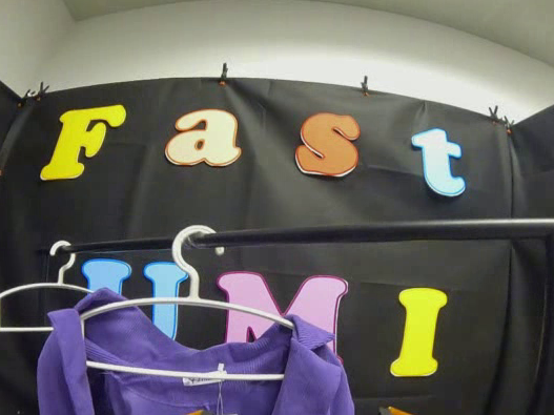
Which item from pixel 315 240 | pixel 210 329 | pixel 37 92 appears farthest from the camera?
pixel 37 92

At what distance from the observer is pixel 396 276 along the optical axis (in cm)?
88.3

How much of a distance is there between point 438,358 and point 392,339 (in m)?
0.18

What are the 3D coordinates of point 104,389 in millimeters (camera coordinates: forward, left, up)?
(316, 218, -238)

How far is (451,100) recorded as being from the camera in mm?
1171

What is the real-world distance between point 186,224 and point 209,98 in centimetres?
48.7

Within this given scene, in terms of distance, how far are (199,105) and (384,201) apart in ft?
2.21

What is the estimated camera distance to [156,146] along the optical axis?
0.97m

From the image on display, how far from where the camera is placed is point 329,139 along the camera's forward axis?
1.01 m

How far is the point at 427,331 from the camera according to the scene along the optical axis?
0.84m

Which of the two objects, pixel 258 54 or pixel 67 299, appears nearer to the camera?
pixel 67 299

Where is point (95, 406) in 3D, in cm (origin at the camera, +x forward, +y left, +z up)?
(31.4, 24.3, -27.3)

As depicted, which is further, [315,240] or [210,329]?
[210,329]

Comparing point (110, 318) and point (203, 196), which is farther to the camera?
point (203, 196)

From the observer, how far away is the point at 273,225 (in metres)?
0.91

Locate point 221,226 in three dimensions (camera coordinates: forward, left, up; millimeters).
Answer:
(905, 151, -56)

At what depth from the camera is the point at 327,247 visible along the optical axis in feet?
2.96

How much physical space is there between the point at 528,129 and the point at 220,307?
1315 millimetres

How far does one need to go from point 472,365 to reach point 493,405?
21.3 cm

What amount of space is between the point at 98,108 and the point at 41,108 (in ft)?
0.84

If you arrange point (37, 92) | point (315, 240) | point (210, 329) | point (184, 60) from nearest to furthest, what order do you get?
point (315, 240) → point (210, 329) → point (37, 92) → point (184, 60)

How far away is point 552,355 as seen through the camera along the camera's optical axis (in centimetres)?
15.1

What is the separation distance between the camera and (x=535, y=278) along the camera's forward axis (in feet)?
2.70
